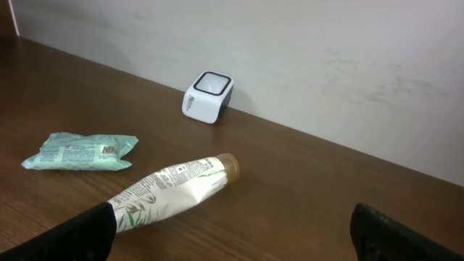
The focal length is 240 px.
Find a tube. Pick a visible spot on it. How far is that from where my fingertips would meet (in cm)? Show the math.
Where the fingertips would meet: pixel (229, 216), depth ≈ 9.5 cm
Tube: pixel (172, 189), depth ≈ 29.4 cm
Forward = object depth - fingertip depth = 29.4 - 9.5 = 19.9 cm
Right of the fingertips ≈ -7.1 cm
Down from the fingertips ≈ 4.0 cm
Total distance = √(forward² + right² + down²) = √(19.9² + (-7.1)² + 4.0²) = 21.5 cm
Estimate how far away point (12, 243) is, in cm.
23.6
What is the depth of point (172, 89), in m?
0.699
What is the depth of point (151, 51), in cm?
69.5
